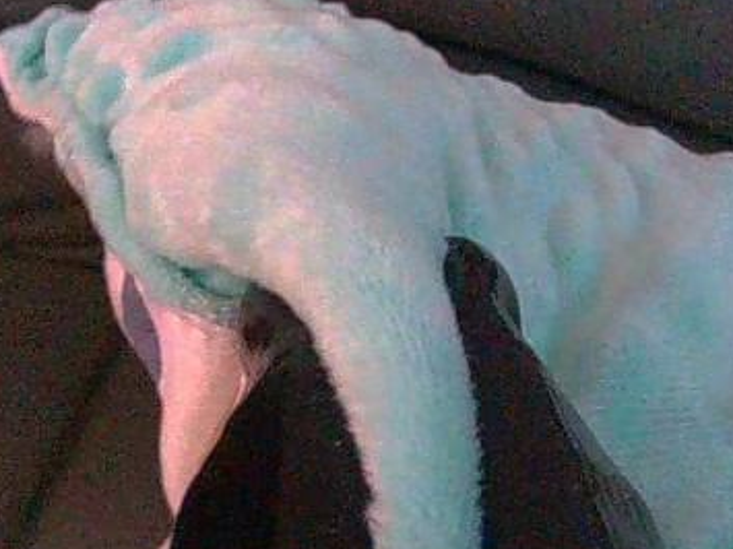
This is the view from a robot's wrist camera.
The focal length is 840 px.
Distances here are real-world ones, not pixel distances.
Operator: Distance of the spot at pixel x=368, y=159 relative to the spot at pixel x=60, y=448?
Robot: 44.9 cm.
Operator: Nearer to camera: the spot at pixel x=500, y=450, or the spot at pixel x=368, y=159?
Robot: The spot at pixel x=500, y=450.
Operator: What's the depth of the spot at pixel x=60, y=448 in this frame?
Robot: 48.6 cm.
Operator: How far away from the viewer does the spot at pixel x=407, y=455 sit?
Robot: 6.2 cm.
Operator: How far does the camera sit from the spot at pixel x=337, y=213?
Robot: 7.4 cm.
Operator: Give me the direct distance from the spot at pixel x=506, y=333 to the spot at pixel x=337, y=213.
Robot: 1.8 cm.
